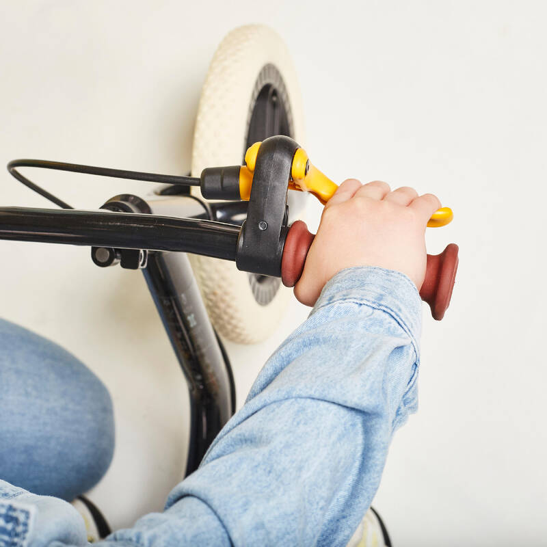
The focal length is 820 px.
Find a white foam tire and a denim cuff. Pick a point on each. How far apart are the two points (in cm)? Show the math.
White foam tire: pixel (230, 150), depth ≈ 67.0 cm
Denim cuff: pixel (377, 295), depth ≈ 43.1 cm
Gap across the image ≈ 14.3 cm
Depth gap = 67.0 − 43.1 = 23.9 cm
Distance = √(gap across the image² + depth gap²) = √(14.3² + 23.9²) = 27.9 cm
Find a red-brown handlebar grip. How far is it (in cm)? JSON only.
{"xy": [429, 288], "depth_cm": 45.6}
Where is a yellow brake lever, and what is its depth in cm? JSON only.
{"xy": [313, 181], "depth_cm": 48.8}
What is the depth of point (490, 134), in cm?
85.6
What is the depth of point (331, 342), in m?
0.42
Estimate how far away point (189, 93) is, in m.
0.93
